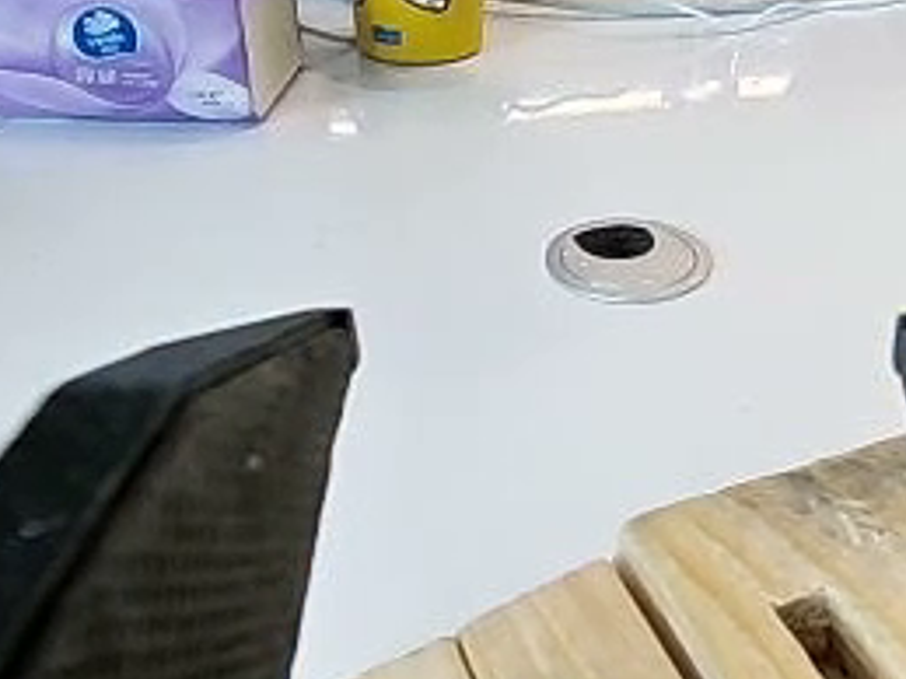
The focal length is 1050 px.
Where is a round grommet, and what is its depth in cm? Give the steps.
Location: (617, 260)
Edges: (547, 260), (711, 260)
Span in pixels = 711 - 547 = 164 px
Real span ~ 5.7 cm
Distance from the camera = focal length * real span / span in pixels = 1050 * 5.7 / 164 = 36.5 cm
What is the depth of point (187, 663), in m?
0.069
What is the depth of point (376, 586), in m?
0.236
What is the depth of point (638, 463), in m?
0.274
